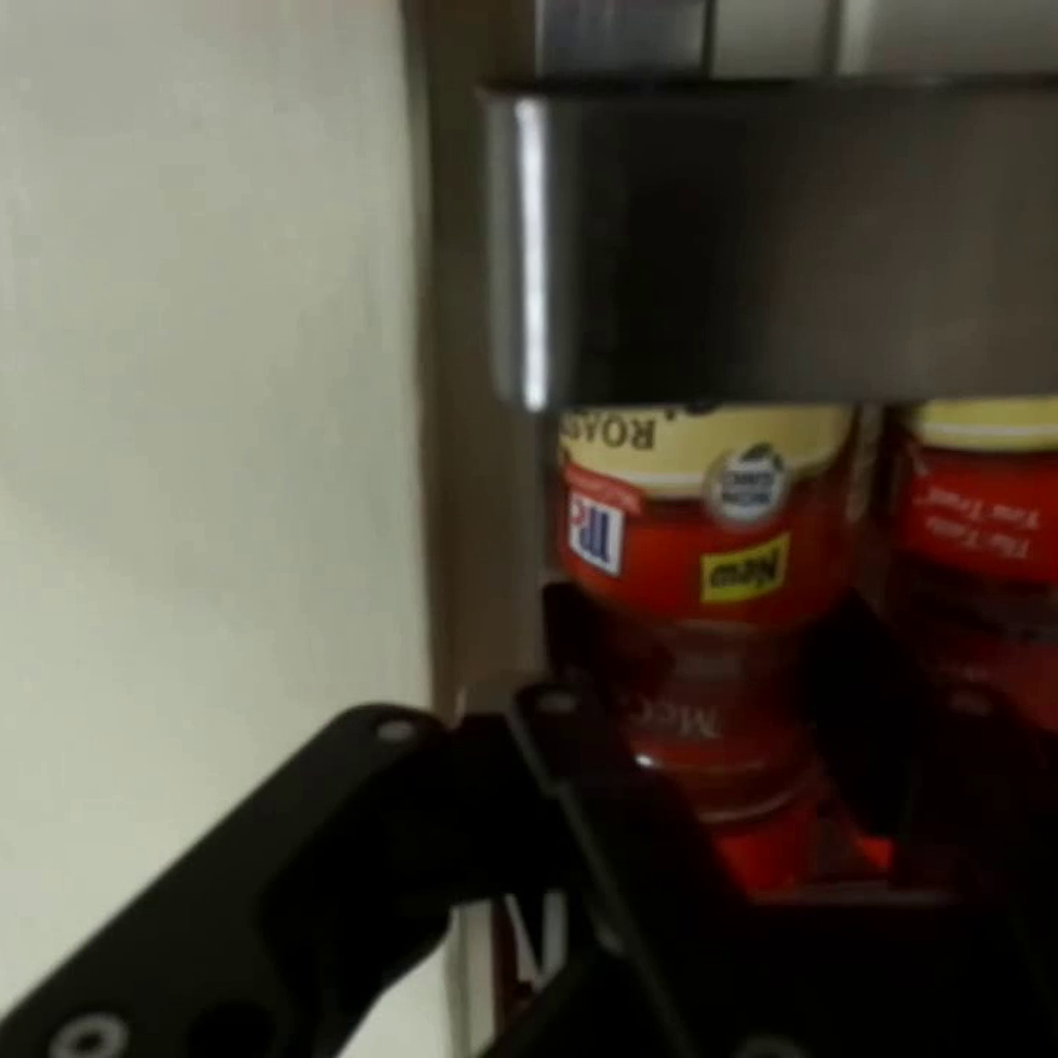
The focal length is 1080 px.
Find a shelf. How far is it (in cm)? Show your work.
Position in the image: (957, 244)
Opposite edges: (955, 84), (963, 396)
Span in pixels = √((963 − 955)² + (396 − 84)²) = 312 px
Real span ≈ 2.5 cm
Distance from the camera = focal length × real span ÷ span in pixels = 1080 × 2.5 ÷ 312 = 8.7 cm
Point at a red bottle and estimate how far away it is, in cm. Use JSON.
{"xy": [710, 537], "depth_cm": 13.9}
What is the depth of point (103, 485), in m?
0.159
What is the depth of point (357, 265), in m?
0.146
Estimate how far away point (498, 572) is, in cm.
18.4
